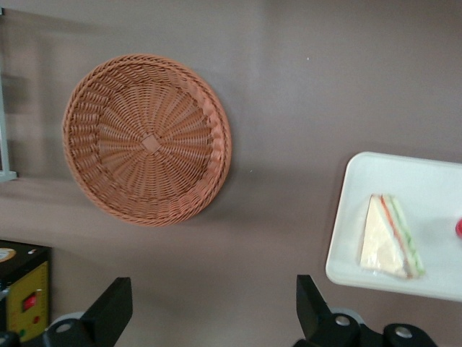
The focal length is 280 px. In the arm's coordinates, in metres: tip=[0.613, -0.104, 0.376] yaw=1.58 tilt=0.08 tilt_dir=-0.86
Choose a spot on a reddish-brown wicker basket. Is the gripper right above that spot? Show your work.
Reddish-brown wicker basket: at (147, 170)
Where the gripper would land: (237, 162)
Error right in the image ≈ -0.171 m
Error up in the image ≈ -0.012 m
Image right, in the arm's axes = (cos(yaw), sin(yaw)) = (cos(1.58), sin(1.58)) = (-0.009, 1.000)
Image up, in the arm's axes = (-sin(yaw), cos(yaw)) = (-1.000, -0.009)
Move = error right × image right + error up × image up = -0.171 × (-0.009, 1.000) + (-0.012) × (-1.000, -0.009) = (0.014, -0.171) m
Goal = tip + move = (0.613, -0.104) + (0.014, -0.171) = (0.627, -0.275) m
Distance to move = √(0.014² + (-0.171)²) = 0.172 m
Lined up (within 0.02 m)? 0.172 ≥ 0.02, so no
